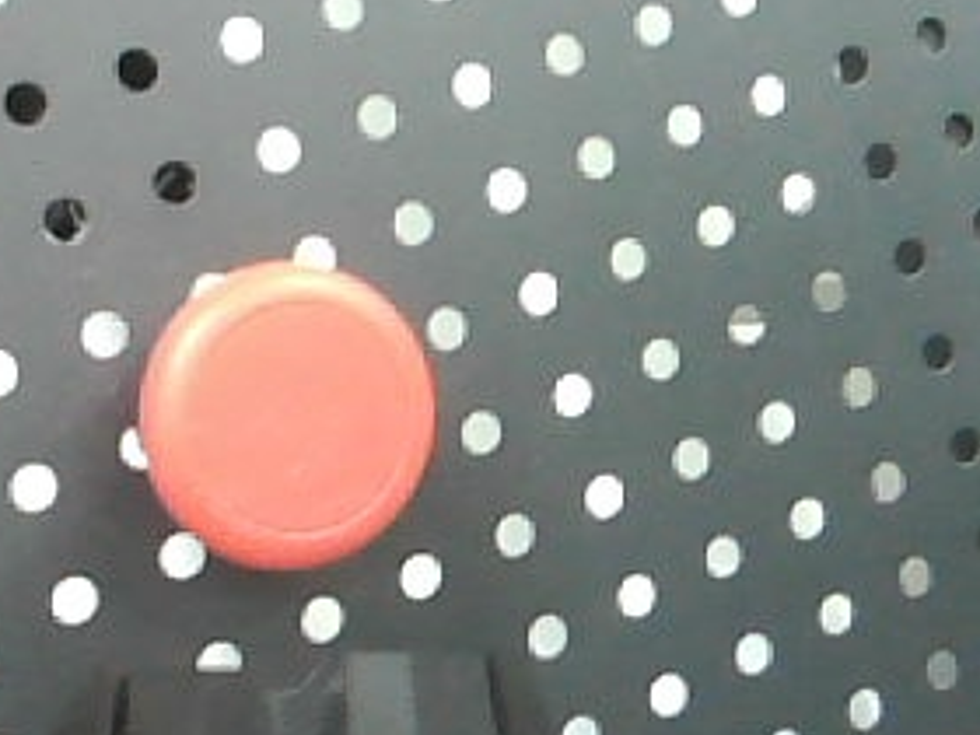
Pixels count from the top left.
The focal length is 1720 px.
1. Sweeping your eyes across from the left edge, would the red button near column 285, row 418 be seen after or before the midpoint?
before
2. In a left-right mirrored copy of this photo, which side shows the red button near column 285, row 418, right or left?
right
